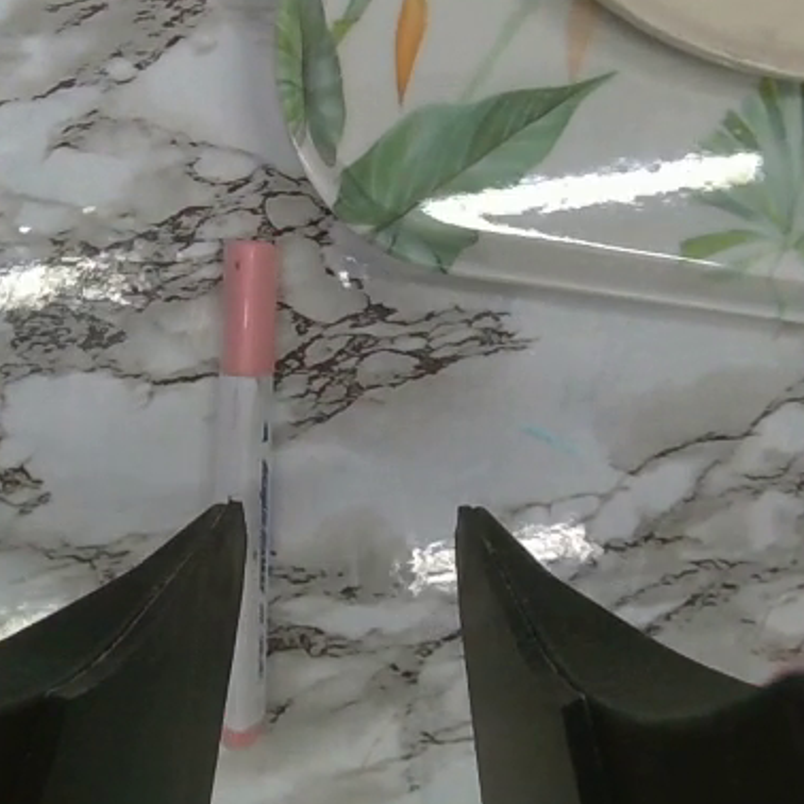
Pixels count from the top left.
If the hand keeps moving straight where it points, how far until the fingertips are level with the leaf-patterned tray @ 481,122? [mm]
99 mm
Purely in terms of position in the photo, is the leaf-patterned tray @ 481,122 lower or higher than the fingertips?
higher
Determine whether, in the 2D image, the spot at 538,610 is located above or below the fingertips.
below
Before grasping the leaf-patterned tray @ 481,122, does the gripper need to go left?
no
